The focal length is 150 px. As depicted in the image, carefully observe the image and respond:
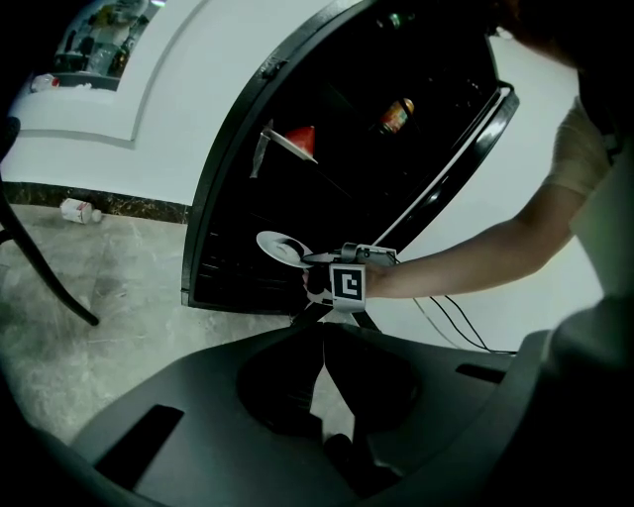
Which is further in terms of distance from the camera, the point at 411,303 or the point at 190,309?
the point at 411,303

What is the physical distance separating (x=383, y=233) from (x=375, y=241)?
2.8cm

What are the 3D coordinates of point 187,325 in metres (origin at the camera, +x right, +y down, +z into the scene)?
(-0.344, 0.191, 0.291)

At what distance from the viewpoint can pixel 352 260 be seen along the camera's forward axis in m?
0.236

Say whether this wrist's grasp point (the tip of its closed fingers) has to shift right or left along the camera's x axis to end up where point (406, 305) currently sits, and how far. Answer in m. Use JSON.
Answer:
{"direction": "right", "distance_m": 0.379}

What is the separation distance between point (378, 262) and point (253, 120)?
27.2 centimetres

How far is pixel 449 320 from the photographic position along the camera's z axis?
0.466m

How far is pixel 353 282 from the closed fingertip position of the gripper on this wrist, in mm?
88

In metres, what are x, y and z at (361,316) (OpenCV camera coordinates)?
(0.217, 0.340, 0.740)

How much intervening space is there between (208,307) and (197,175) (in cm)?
40.4

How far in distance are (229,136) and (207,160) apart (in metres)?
0.040

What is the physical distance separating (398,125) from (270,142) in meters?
0.337

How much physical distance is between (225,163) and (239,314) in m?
0.422

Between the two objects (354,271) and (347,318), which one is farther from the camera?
(347,318)

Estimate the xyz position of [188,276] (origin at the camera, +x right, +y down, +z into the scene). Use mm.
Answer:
(-266, 50, 244)

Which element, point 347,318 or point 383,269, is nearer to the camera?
point 383,269

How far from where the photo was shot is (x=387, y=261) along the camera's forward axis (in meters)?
0.251

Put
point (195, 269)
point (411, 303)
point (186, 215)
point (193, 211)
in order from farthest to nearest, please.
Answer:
point (411, 303), point (186, 215), point (195, 269), point (193, 211)

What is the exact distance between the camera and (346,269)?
0.638 feet

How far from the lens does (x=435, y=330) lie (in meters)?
0.499

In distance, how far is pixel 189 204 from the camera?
1.378 feet

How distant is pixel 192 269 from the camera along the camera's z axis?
0.237 metres

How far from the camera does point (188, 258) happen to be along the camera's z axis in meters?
0.219

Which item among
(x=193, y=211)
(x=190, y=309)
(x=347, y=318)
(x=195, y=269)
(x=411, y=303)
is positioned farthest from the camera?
(x=347, y=318)

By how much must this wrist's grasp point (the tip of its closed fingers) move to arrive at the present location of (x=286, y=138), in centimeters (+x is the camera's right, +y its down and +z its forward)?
(-8.0, -30.1, 16.4)

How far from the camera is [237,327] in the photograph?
382 mm

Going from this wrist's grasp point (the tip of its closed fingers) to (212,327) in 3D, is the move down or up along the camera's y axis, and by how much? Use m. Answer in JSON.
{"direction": "down", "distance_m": 0.154}
